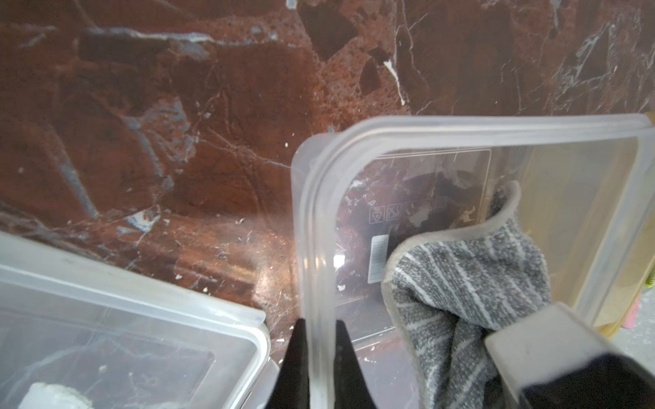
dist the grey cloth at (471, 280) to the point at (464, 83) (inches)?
I get 4.9 in.
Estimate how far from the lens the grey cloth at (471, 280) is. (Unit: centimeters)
About 13.8 cm.
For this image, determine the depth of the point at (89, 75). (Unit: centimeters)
9.0 cm.
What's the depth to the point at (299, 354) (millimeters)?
I'd estimate 74 mm.
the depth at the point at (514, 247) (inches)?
The depth is 5.2 in.
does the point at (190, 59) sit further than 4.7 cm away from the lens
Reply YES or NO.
YES
